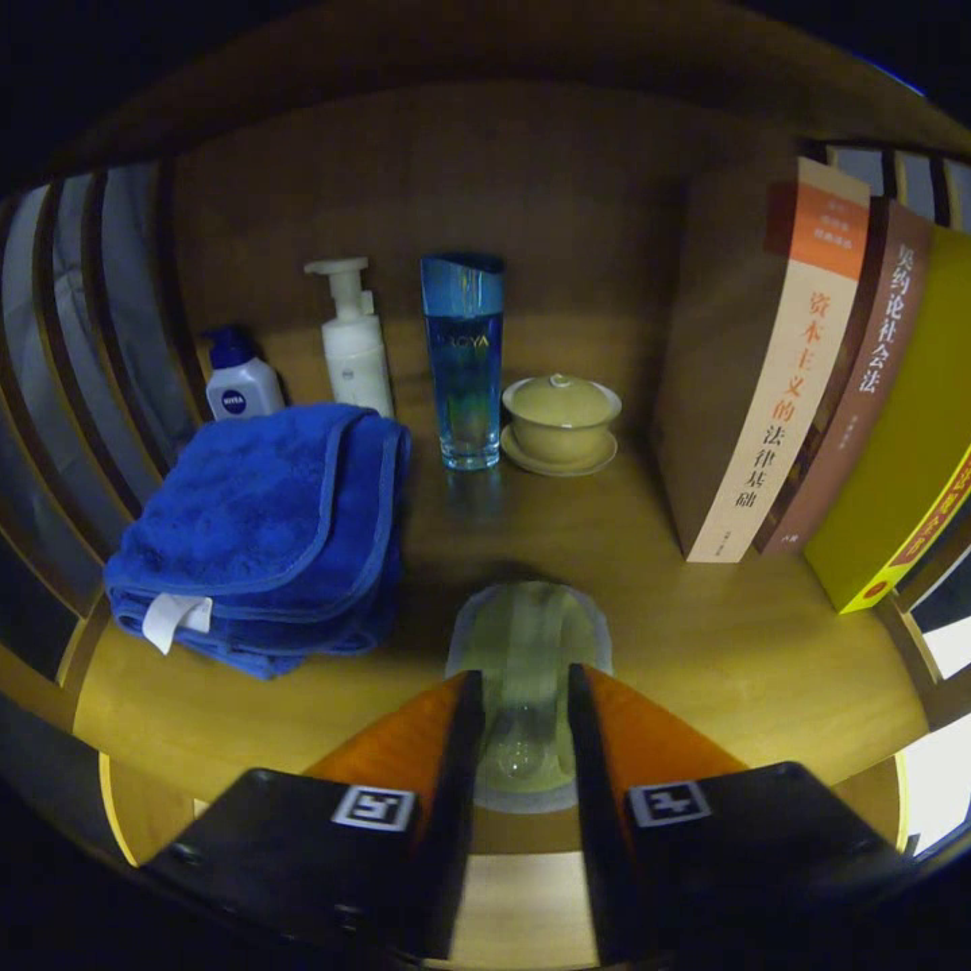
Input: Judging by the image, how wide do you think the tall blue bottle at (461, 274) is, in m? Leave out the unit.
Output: 0.046
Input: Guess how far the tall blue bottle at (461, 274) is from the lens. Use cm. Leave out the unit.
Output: 22.2
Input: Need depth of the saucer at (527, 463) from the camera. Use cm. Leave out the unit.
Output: 32.2
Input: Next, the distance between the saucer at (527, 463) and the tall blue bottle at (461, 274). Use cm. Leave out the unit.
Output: 16.0
